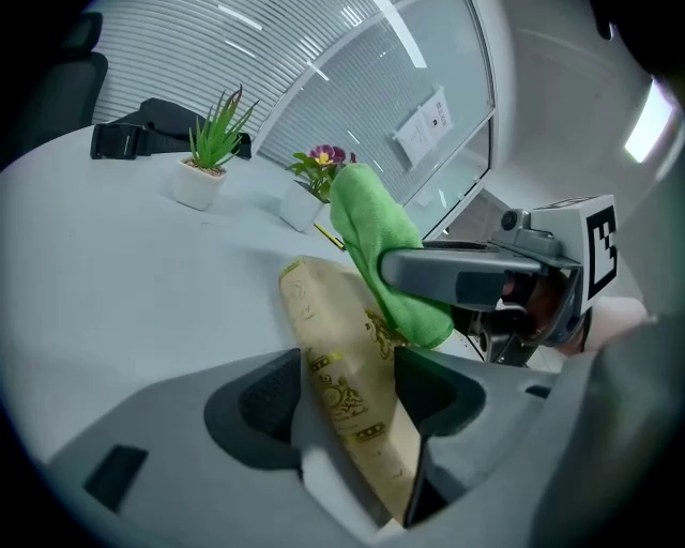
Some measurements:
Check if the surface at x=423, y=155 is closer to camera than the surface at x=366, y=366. nope
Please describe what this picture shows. A gripper is positioned around a beige object with gold decoration at a white table, while another gripper holds a green cloth against it and two potted plants stand behind.
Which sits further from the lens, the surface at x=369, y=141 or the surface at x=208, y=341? the surface at x=369, y=141
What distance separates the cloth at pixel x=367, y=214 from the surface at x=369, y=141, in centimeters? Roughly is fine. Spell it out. eighty-nine centimetres
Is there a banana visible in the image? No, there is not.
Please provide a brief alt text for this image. Two grippers handling a cloth and a decorated object
